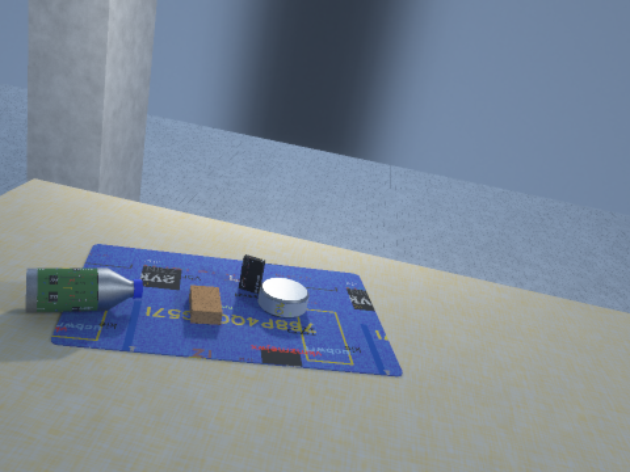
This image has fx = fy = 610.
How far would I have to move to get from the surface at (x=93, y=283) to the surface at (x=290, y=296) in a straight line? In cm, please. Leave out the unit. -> 31.8
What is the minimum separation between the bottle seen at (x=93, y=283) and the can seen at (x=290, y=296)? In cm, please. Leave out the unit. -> 19.9
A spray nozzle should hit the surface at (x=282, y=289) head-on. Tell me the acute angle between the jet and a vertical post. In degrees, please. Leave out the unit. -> 0
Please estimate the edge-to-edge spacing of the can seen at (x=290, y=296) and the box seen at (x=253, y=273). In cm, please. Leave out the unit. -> 1.0
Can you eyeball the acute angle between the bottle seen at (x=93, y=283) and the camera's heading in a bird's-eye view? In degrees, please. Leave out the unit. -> 63
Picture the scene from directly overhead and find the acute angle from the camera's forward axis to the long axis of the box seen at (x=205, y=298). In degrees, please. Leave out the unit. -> 17
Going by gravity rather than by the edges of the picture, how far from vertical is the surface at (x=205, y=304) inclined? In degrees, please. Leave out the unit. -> 89
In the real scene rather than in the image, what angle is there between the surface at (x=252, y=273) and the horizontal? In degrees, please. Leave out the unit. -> 90
